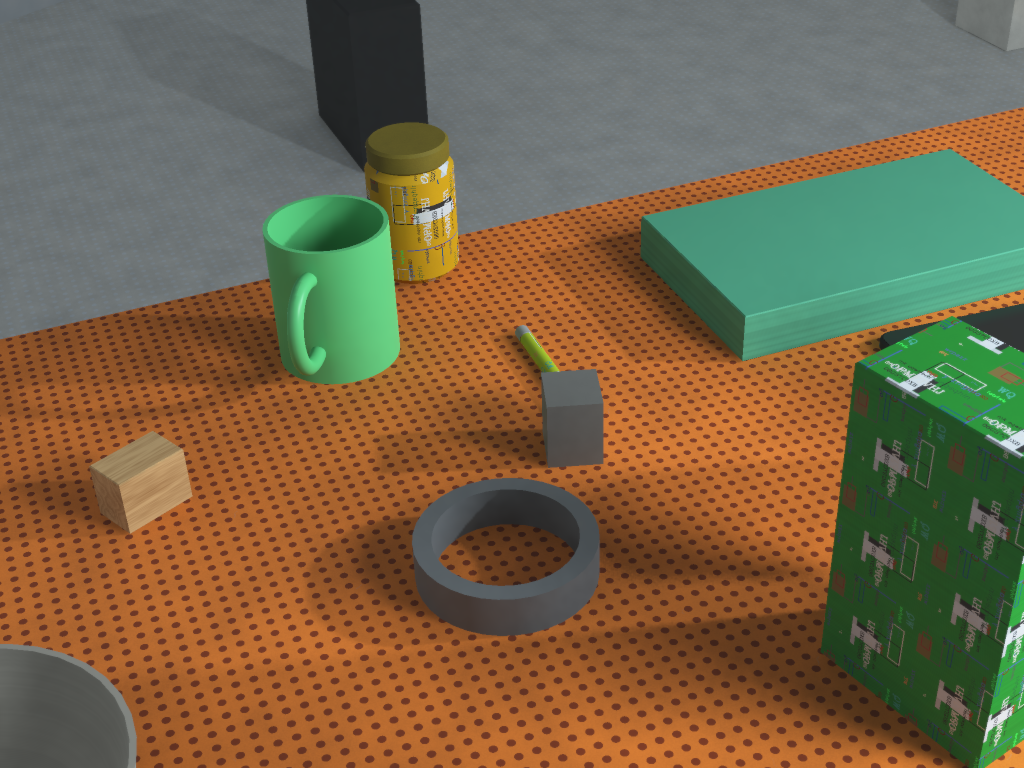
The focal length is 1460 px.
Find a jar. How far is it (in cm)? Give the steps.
Location: (415, 198)
Edge pixels: (405, 123), (418, 283)
Size in the image = √((418 - 405)² + (283 - 123)²) = 161 px
Real size ≈ 10.8 cm
Distance = focal length · real size / size in the image = 1460 · 10.8 / 161 = 97.9 cm
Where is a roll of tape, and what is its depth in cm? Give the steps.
Location: (513, 601)
Edge pixels: (413, 557), (599, 557)
Size in the image = 599 - 413 = 186 px
Real size ≈ 9.3 cm
Distance = focal length · real size / size in the image = 1460 · 9.3 / 186 = 73.0 cm
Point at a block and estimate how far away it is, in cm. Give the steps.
Location: (572, 418)
Edge pixels: (570, 371), (576, 465)
Size in the image = √((576 - 570)² + (465 - 371)²) = 94 px
Real size ≈ 5.3 cm
Distance = focal length · real size / size in the image = 1460 · 5.3 / 94 = 82.3 cm
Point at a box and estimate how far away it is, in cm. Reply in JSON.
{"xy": [841, 251], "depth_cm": 95.7}
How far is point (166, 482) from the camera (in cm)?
79.8
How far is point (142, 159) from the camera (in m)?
2.713
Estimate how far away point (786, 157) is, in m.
2.632
